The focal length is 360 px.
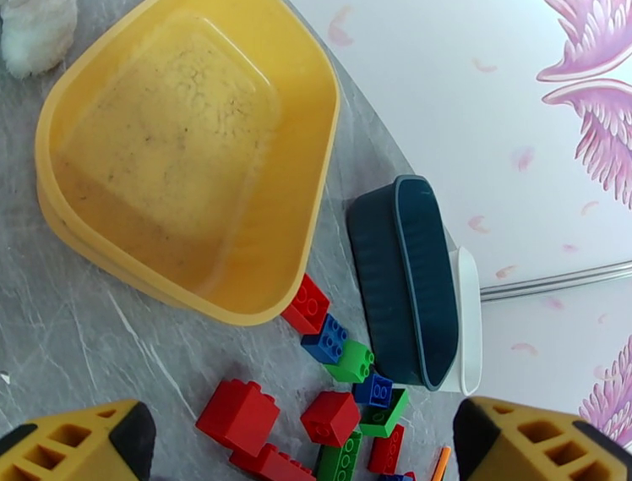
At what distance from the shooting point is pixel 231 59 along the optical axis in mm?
273

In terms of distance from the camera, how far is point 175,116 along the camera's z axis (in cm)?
22.0

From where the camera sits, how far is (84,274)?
158 mm

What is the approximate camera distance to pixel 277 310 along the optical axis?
0.592ft

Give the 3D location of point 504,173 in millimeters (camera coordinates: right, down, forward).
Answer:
(340, -121, 563)

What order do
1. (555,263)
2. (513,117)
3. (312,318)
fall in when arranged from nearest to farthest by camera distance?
(312,318) → (513,117) → (555,263)

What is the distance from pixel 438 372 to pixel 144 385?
1.138ft

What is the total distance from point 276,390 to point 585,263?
34.08 inches

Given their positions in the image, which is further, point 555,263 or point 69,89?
point 555,263

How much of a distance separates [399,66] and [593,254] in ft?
2.239

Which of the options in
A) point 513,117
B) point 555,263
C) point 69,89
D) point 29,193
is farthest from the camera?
point 555,263

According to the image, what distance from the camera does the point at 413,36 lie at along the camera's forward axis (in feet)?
1.313

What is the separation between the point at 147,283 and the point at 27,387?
94 mm

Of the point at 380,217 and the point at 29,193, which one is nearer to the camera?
the point at 29,193

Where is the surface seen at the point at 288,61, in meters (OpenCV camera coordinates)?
(-0.023, -0.159, 0.286)

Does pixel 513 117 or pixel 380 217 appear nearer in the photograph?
pixel 380 217

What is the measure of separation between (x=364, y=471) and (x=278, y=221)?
0.300 metres

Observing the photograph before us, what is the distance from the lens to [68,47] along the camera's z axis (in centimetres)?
14.2

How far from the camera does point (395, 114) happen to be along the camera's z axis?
51.9 cm

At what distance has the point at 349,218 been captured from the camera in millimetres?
382

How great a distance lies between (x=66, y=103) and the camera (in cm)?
12.0

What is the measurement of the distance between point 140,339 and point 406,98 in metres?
0.473

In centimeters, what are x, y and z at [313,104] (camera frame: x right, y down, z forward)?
(-0.1, -11.7, 29.1)
